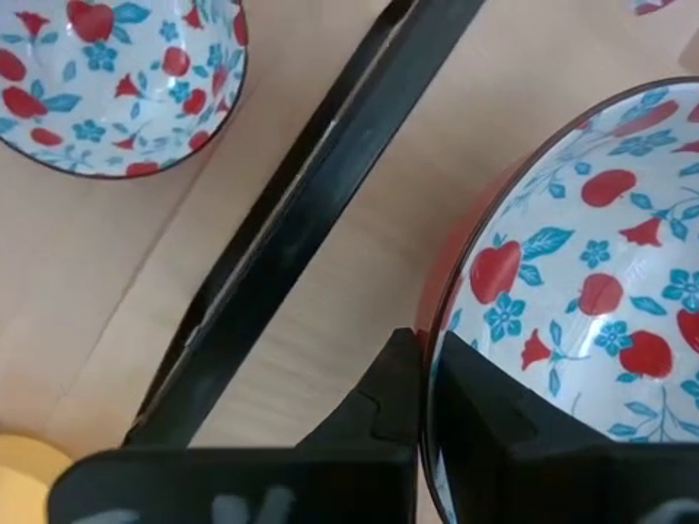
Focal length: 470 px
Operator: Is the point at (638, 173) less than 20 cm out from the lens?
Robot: yes
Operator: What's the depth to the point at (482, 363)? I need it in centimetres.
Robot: About 8.3 cm.
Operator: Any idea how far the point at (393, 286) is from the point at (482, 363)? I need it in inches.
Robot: 2.8 in
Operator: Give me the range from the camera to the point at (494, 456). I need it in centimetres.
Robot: That's 6.0 cm.
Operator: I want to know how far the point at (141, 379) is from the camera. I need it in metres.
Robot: About 0.285 m.
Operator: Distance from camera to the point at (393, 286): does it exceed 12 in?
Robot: no
